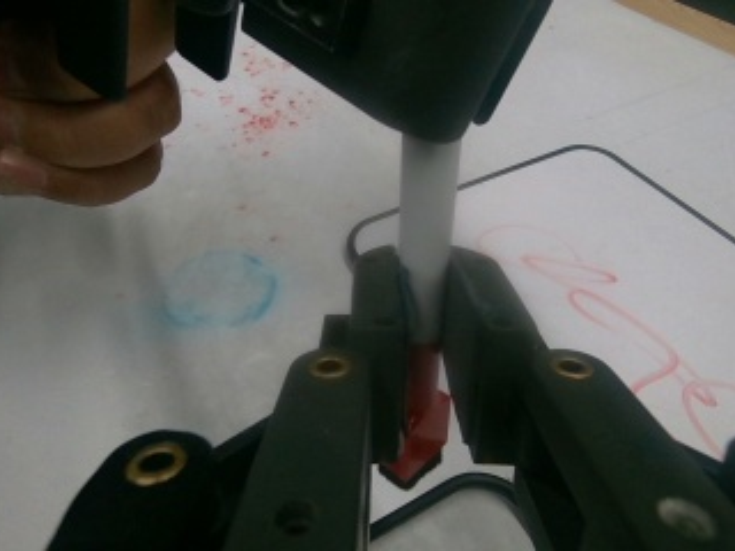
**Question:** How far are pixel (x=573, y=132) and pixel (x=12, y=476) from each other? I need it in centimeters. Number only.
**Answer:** 31

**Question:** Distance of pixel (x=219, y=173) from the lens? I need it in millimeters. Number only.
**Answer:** 269

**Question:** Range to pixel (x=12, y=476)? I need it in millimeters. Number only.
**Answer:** 165

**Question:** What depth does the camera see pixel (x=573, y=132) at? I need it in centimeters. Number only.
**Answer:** 29

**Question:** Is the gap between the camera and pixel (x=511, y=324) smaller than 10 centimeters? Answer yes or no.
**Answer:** yes

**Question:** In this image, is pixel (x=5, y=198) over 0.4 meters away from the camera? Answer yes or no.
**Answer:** no

